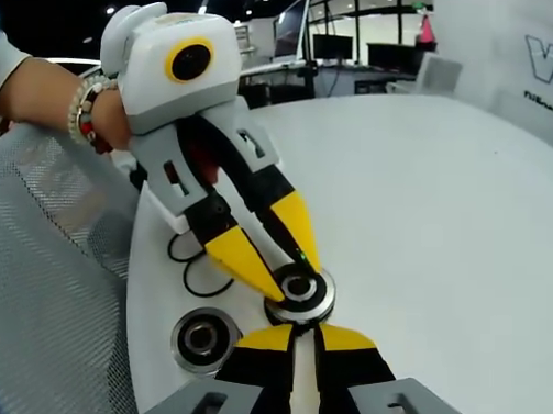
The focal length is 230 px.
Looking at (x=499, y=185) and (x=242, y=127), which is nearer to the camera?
(x=242, y=127)

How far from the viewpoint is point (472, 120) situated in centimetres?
47.9

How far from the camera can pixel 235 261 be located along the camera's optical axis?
11.3cm

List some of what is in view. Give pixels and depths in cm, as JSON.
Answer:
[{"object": "wheel", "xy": [299, 288], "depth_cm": 12.4}]

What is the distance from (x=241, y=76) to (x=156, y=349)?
2.174ft

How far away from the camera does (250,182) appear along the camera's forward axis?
134mm

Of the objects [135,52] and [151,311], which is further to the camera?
[151,311]

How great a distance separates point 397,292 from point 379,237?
5.3 centimetres

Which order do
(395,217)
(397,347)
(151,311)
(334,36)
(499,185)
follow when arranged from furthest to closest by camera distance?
(334,36)
(499,185)
(395,217)
(151,311)
(397,347)

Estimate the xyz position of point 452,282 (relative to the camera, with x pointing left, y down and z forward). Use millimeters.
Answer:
(-125, 56, 126)

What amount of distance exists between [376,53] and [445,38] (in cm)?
141.8

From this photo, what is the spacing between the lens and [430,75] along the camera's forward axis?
1.119m

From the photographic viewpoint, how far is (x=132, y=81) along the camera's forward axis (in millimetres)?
82

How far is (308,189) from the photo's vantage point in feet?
0.790

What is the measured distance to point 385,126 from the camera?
396 mm

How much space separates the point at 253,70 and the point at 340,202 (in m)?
0.560

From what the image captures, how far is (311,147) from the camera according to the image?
1.081ft

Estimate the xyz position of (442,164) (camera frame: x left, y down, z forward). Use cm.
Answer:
(-23.2, -6.2, 26.3)
